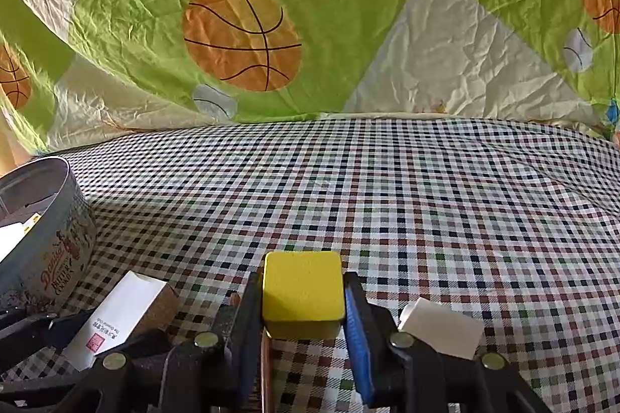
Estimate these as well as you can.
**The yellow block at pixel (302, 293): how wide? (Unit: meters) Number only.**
0.028

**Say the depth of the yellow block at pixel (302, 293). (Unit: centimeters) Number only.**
10.5

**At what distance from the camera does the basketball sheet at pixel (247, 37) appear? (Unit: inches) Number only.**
13.7

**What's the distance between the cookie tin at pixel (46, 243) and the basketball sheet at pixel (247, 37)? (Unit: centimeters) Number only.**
32.1

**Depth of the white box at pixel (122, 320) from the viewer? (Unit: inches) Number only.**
5.6

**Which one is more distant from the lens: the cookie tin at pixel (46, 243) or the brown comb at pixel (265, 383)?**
cookie tin

